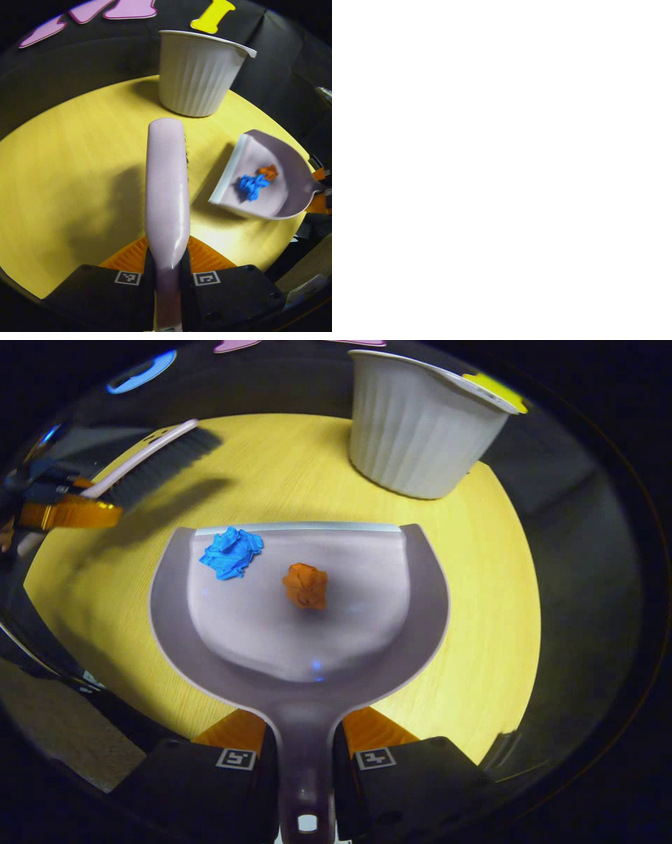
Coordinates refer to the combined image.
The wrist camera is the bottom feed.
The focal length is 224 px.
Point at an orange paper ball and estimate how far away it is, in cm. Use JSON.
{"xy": [305, 585], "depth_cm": 17.2}
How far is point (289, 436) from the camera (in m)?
0.335
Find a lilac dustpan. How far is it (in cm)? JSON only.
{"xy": [303, 648], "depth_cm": 16.2}
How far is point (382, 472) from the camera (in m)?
0.239
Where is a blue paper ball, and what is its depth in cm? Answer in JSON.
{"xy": [231, 552], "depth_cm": 17.4}
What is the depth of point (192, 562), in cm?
17.9
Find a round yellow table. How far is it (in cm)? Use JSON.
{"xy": [484, 634], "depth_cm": 19.6}
